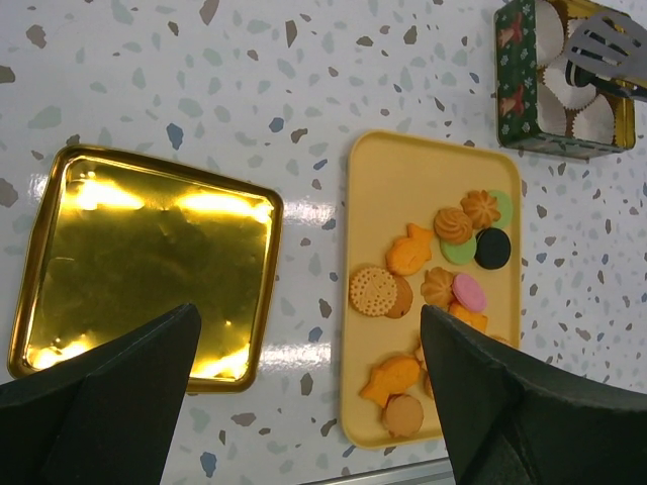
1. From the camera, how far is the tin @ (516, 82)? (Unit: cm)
Maybe 43.2 centimeters.
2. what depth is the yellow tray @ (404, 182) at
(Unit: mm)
The camera is 405 millimeters from the yellow tray @ (404, 182).
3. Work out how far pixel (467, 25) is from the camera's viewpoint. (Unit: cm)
It's roughly 44.9 centimeters from the lens.
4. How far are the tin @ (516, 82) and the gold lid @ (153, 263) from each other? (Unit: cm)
It's about 41.6 centimeters.
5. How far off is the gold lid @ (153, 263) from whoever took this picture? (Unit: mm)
Its depth is about 313 millimeters.
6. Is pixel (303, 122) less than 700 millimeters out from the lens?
yep
